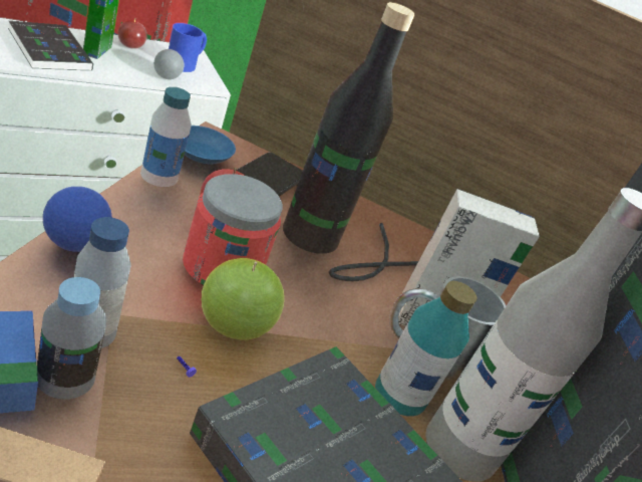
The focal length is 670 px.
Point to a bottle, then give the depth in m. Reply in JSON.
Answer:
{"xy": [347, 143], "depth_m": 0.741}

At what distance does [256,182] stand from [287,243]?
12.8 cm

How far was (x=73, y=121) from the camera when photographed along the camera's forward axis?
145.1 cm

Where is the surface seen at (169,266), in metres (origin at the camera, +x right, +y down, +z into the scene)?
(-0.164, 0.028, 0.724)

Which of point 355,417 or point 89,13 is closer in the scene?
point 355,417

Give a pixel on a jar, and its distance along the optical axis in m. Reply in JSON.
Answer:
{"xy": [232, 224], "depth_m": 0.665}

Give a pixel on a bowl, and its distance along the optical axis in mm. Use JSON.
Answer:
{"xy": [209, 146], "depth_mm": 942}

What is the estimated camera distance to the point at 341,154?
2.460 ft

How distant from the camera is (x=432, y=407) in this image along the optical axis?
0.685 meters

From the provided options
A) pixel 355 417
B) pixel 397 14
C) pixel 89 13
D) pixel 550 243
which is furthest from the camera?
pixel 89 13

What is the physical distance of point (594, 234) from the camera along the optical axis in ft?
1.659

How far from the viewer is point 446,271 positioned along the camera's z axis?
0.725m

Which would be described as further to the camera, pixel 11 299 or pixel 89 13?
pixel 89 13

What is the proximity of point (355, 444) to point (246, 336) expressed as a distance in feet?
0.490

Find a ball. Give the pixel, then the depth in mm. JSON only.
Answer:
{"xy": [73, 216], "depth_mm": 653}

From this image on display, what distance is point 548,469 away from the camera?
1.890ft

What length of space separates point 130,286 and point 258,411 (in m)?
0.208

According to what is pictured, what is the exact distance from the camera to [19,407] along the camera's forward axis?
529 mm

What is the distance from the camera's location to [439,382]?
0.642 meters

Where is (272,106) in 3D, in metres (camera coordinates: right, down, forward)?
(-0.082, -0.225, 1.126)

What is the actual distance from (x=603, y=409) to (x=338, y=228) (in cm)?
38.3
